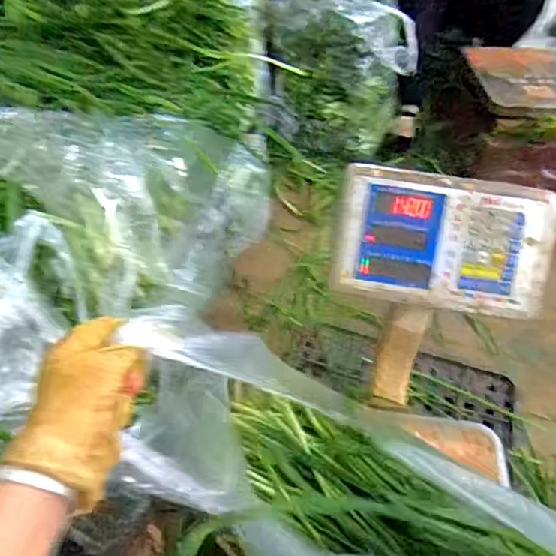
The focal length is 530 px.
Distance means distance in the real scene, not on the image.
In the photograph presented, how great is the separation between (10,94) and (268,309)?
675 millimetres

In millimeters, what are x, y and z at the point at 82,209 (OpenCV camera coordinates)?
(-190, -66, 528)

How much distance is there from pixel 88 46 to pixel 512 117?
1.051 m

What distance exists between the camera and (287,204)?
4.650ft

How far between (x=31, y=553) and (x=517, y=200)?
0.565 metres

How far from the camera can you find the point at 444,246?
604 millimetres

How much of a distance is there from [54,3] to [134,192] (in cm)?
45.5

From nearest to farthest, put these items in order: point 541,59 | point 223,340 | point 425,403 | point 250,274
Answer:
point 223,340 → point 425,403 → point 250,274 → point 541,59

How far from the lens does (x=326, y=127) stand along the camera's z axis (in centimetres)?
143.9

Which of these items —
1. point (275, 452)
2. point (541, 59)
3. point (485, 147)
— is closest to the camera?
point (275, 452)

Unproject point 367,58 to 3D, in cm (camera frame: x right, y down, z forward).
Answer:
(21.6, -52.8, 130.9)

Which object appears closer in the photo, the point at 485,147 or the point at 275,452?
the point at 275,452

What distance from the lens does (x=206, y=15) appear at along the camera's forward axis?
31.86 inches

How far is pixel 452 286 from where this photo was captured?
60.6cm

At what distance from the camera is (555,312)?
1.156 metres

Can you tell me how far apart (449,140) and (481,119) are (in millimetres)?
121

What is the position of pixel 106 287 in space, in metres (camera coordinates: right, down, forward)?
(-0.163, 0.010, 0.512)

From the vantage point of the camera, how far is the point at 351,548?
49.1 cm

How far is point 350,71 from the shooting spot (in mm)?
1336

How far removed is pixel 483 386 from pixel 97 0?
0.856 metres

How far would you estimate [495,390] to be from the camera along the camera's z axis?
0.882m

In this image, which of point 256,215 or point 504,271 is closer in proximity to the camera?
point 504,271
